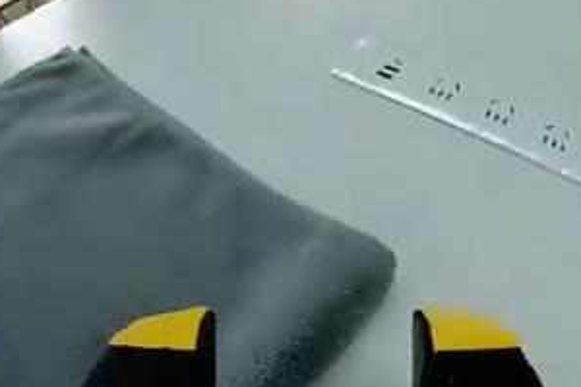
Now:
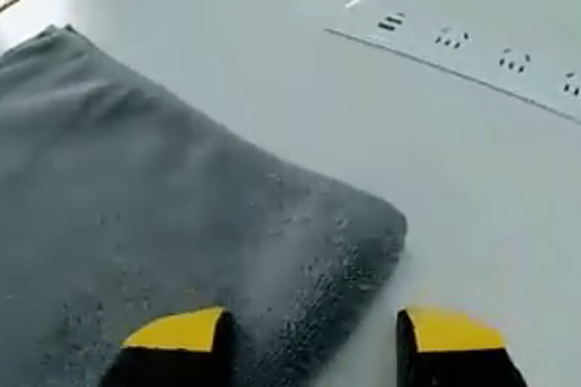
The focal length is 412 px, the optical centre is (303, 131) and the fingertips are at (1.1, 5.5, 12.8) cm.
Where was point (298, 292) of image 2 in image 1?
[298, 315]
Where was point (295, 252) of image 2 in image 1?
[298, 281]
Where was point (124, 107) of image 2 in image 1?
[146, 140]
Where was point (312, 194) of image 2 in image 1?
[317, 232]
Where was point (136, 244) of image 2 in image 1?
[156, 272]
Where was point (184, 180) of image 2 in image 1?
[201, 215]
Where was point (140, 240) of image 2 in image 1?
[160, 269]
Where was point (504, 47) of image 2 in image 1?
[491, 98]
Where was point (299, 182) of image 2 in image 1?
[305, 221]
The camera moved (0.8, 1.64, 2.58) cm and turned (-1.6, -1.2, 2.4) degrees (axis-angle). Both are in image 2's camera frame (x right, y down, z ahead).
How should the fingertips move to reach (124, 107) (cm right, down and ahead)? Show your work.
Match in image 1: (146, 140)
Lens distortion: large, but it has little effect on this depth
Corrected for the turn = (146, 140) rotated by (1.6, 1.2, -2.4) degrees = (156, 135)
Parallax in x = 156 - 124 = 32 px
Pixels from centre = 156 - 303 = -147 px
Depth = (focal length * move right - pixels from centre * move ahead) / parallax = (412 * 0.8 - (-147) * 2.58) / 32 = (329.6 - (-379.26)) / 32 = 708.86 / 32 = 22.2 cm
Right of the camera: about -10.3 cm
Down from the camera: about -1.4 cm
Offset = (right, down, depth) - fingertips = (-10.3, -1.4, 22.2) - (1.1, 5.5, 12.8) = (-11.4, -6.9, 9.4) cm
Between the fingers? no
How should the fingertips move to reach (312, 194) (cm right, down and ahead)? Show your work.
Match in image 1: (317, 232)
Lens distortion: too large to triangulate
Depth: about 15.9 cm
Right of the camera = (x - centre x) * depth / focal length = (312 - 303) * 15.9 / 412 = 0.3 cm
Down from the camera = (y - centre y) * depth / focal length = (194 - 131) * 15.9 / 412 = 2.4 cm
Offset = (right, down, depth) - fingertips = (0.3, 2.4, 15.9) - (1.1, 5.5, 12.8) = (-0.8, -3.1, 3.1) cm
Between the fingers? no
